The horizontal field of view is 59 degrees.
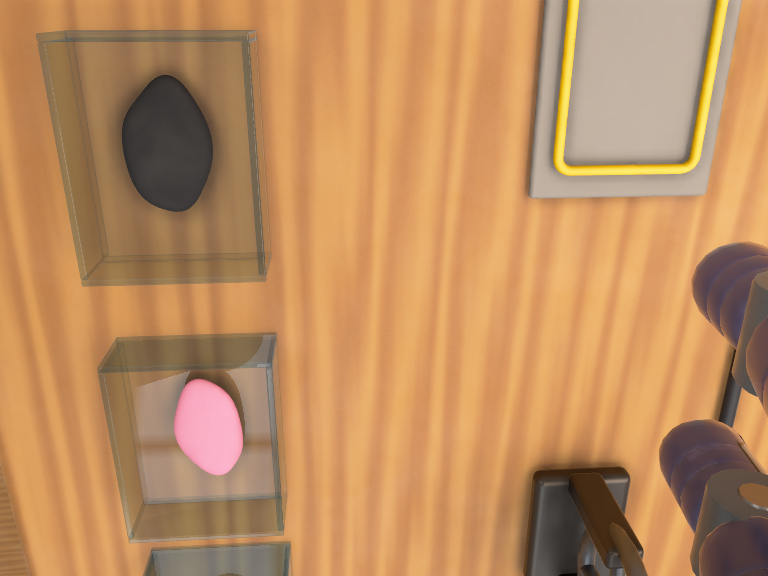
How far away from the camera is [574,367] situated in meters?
0.461

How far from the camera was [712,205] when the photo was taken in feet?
1.389

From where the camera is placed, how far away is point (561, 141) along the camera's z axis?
0.389m

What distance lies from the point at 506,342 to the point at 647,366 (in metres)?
0.101

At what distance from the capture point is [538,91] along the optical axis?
1.261 ft

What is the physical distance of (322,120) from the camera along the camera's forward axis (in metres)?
0.387

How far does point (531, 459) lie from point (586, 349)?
0.092 m

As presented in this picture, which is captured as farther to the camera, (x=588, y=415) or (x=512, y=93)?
(x=588, y=415)

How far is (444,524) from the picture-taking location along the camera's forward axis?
505mm

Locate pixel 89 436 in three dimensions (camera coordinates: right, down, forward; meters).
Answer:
(-0.196, 0.099, 0.455)

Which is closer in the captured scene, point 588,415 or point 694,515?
point 694,515

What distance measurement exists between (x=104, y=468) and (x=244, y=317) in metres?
0.151

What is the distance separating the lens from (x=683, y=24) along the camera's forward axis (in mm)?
375

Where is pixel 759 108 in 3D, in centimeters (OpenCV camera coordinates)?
(22.1, -10.6, 40.2)

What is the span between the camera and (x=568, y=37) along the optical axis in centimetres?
36.8

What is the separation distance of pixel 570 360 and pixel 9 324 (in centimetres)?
35.9

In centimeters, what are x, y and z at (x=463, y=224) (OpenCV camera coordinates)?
(4.9, -3.9, 41.6)

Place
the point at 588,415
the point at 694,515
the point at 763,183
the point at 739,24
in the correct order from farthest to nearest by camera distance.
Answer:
1. the point at 588,415
2. the point at 763,183
3. the point at 739,24
4. the point at 694,515

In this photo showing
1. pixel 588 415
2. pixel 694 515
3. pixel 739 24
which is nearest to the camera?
pixel 694 515

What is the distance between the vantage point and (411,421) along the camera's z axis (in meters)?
0.468

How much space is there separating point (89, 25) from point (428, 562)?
42.6cm

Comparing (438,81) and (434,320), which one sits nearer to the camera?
(438,81)

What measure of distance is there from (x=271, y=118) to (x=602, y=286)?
0.231 metres
